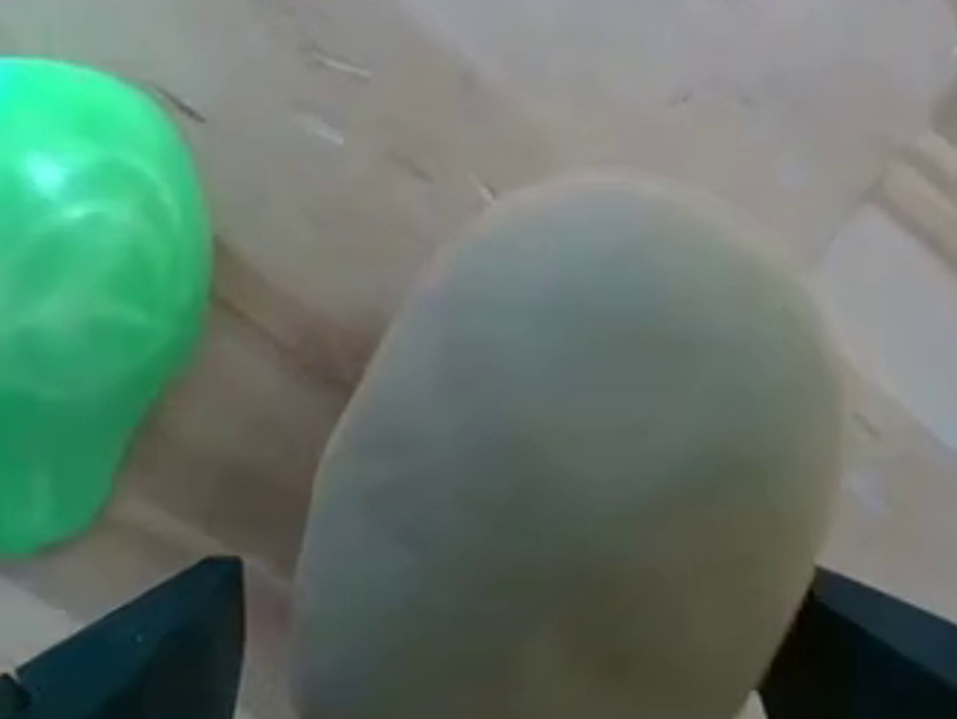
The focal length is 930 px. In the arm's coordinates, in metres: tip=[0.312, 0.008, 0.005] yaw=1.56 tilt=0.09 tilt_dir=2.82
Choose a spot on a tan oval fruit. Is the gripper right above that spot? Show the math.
Tan oval fruit: at (580, 479)
Spot straight below the gripper: (512, 584)
Error right in the image ~ 0.002 m
Error up in the image ~ 0.022 m
Image right, in the arm's axes = (cos(yaw), sin(yaw)) = (cos(1.56), sin(1.56)) = (0.011, 1.000)
Image up, in the arm's axes = (-sin(yaw), cos(yaw)) = (-1.000, 0.011)
Move = error right * image right + error up * image up = 0.002 * (0.011, 1.000) + 0.022 * (-1.000, 0.011) = (-0.022, 0.002) m
Goal = tip + move = (0.312, 0.008) + (-0.022, 0.002) = (0.290, 0.010) m
Length of the move = sqrt((-0.022)**2 + 0.002**2) = 0.022 m
Lined up (within 0.02 m)? 0.022 >= 0.02, so no
